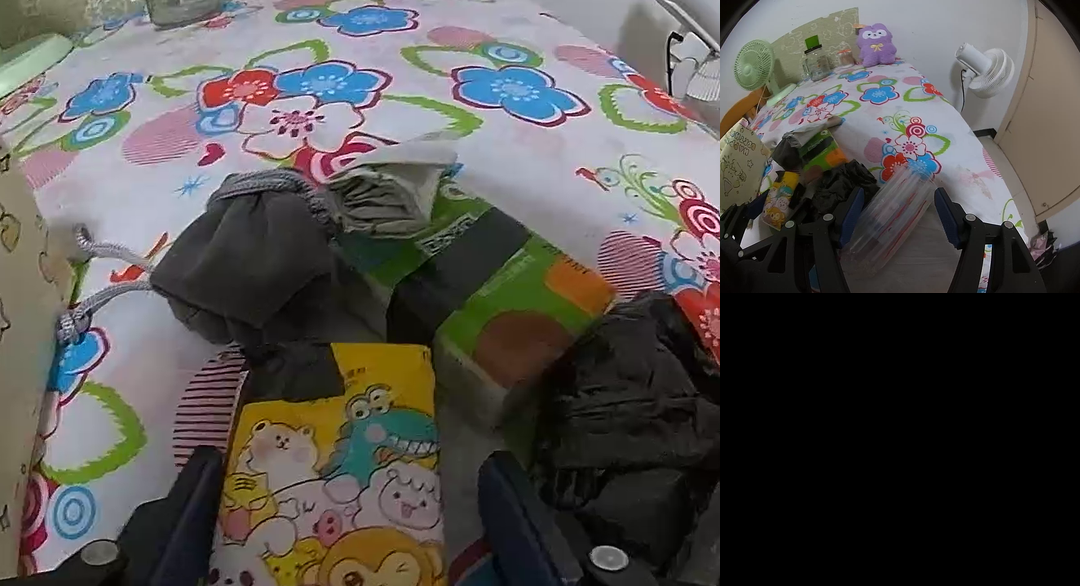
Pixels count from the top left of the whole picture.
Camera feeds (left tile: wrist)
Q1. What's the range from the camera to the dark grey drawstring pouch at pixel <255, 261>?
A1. About 13.6 centimeters.

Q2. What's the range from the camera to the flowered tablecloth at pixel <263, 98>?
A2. About 27.6 centimeters.

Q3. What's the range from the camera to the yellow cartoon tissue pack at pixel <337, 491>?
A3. About 9.7 centimeters.

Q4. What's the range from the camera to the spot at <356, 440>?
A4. About 10.5 centimeters.

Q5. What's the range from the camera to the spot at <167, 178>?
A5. About 22.6 centimeters.

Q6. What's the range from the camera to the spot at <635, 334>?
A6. About 11.6 centimeters.

